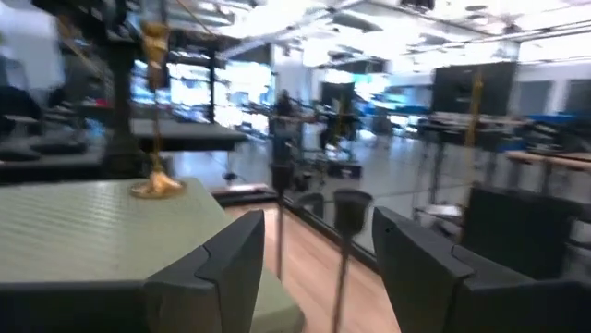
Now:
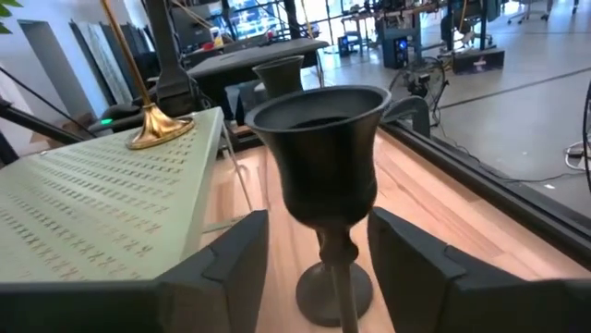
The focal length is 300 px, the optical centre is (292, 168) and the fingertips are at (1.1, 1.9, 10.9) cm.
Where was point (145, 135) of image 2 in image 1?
[153, 189]
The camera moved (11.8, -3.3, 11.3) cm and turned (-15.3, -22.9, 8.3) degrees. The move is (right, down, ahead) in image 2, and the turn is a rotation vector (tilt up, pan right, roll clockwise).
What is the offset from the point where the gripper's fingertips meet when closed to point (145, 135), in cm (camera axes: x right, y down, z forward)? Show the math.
Match in image 1: (153, 189)
Lens distortion: small
With the camera's turn undone = (153, 189) rotated by (15.3, 22.9, -8.3) degrees = (280, 119)
Shift in x = 280 - 145 = 135 px
Pixels from centre = 280 - 292 = -12 px
Depth = (focal length · move right - pixels from centre · move ahead) / shift = (300 · 11.8 - (-12) · 11.3) / 135 = (3540 - (-135.6)) / 135 = 3675.6 / 135 = 27.2 cm
Right of the camera = (x - centre x) · depth / focal length = (145 - 292) · 27.2 / 300 = -13.3 cm
Down from the camera = (y - centre y) · depth / focal length = (135 - 168) · 27.2 / 300 = -3.0 cm
Offset = (right, down, depth) - fingertips = (-13.3, -3.0, 27.2) - (1.1, 1.9, 10.9) = (-14.4, -4.9, 16.3) cm
Would the fingertips close on that exact spot? no
